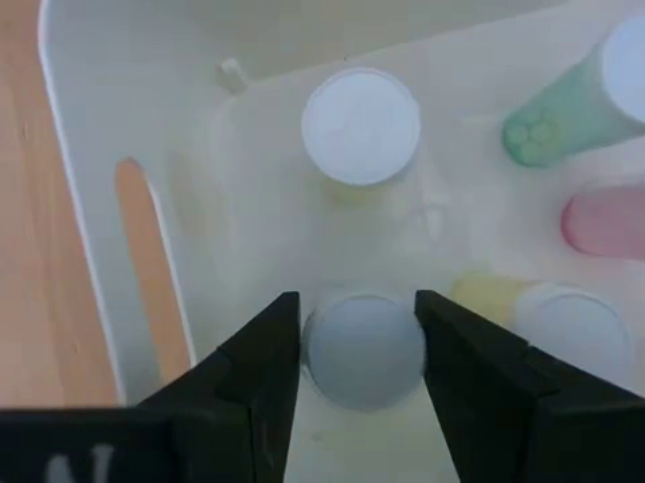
Prompt: How far away from the viewer does the bottle at x=362, y=350 sit?
Response: 0.091 meters

Prompt: distance camera pixel x=530, y=294
Response: 0.099 meters

Prompt: Pixel x=594, y=222 and pixel x=6, y=285: which of them is farther from the lens?
Response: pixel x=6, y=285

Prompt: Tell me the depth offset from pixel x=555, y=313 to pixel x=438, y=110.
Response: 0.061 meters

Prompt: Tell me how far into the scene pixel x=202, y=172 sits, measured from the camera.
Response: 0.159 meters

Prompt: What's the z-distance of pixel x=473, y=140 from the camera?
Response: 0.155 meters

